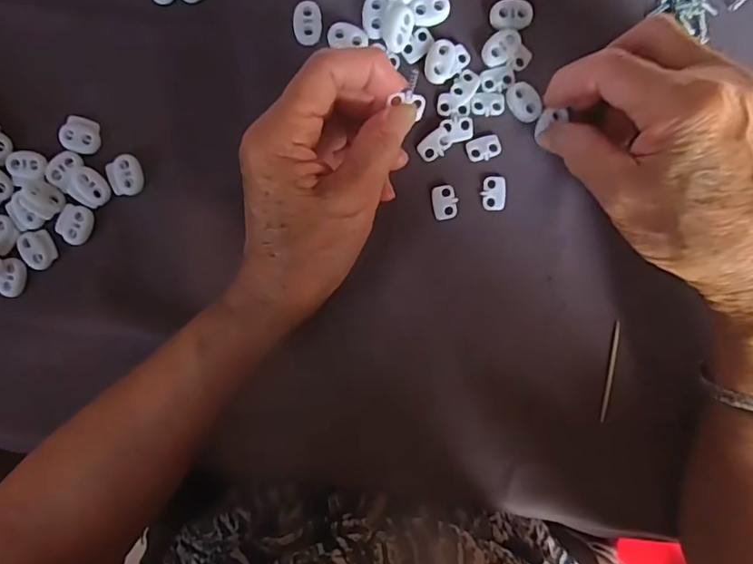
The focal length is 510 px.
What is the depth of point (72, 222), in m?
0.29
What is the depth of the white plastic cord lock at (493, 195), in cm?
28.9
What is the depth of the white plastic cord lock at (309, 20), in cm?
27.8
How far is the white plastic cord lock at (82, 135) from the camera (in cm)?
28.6
